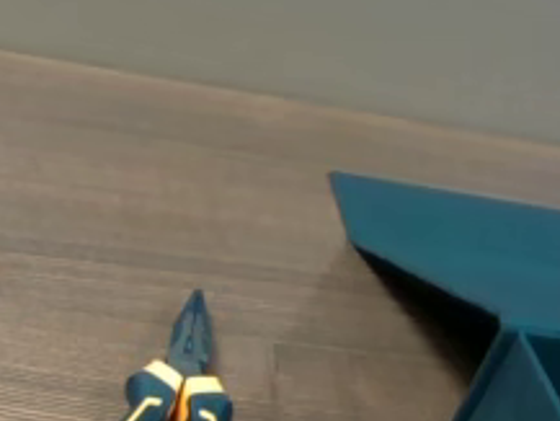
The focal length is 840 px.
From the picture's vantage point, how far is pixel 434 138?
637 millimetres

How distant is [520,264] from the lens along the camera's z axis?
1.671 feet

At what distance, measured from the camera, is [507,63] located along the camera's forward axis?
648mm

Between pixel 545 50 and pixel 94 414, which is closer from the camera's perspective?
pixel 94 414

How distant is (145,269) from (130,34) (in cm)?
24.7

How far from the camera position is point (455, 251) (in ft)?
1.648

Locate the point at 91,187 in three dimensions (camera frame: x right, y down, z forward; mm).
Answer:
(-107, -13, 464)

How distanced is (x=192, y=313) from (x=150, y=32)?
0.958 ft

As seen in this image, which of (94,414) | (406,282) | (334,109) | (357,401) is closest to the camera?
(94,414)

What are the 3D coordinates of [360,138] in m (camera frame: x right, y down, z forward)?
(0.053, -0.050, 0.605)

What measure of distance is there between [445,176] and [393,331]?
0.617ft

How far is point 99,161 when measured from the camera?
48.8 cm

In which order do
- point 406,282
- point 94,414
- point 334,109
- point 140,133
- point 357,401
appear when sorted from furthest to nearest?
point 334,109 → point 140,133 → point 406,282 → point 357,401 → point 94,414

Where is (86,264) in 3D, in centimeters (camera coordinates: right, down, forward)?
(-9.5, 2.7, 40.3)

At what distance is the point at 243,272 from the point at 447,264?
110mm

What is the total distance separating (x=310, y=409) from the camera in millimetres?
363

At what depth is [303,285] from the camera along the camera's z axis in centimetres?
43.8

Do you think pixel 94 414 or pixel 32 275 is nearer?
pixel 94 414

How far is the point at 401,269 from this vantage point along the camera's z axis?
0.470 meters

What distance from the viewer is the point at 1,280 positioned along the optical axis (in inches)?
14.78

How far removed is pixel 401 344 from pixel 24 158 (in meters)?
0.230

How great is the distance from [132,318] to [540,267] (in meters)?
0.251

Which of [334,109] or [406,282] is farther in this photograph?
[334,109]
